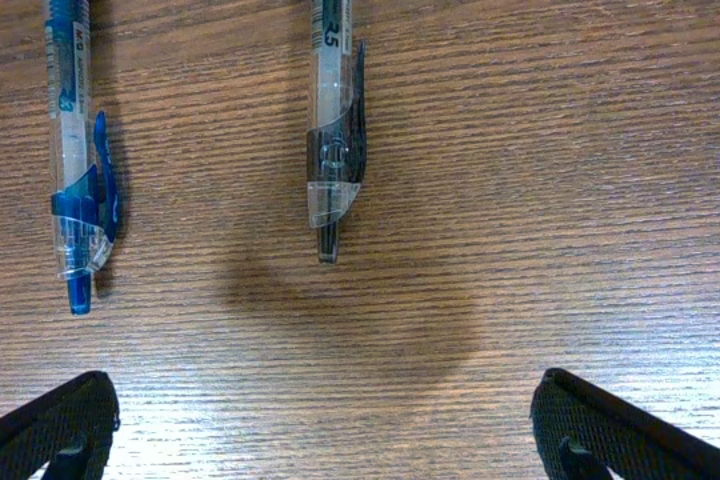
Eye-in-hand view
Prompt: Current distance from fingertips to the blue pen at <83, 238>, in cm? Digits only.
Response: 7.7

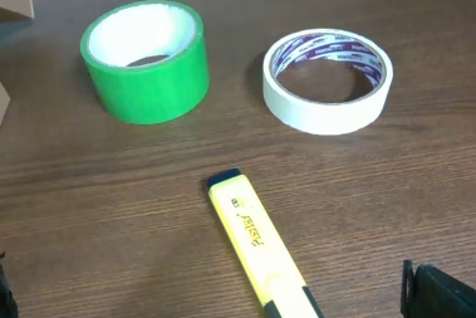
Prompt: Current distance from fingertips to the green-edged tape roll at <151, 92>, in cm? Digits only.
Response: 20.1

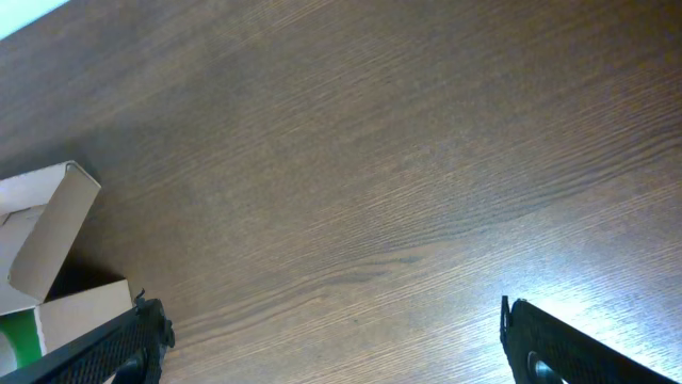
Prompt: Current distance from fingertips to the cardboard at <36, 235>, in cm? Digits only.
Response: 32.4

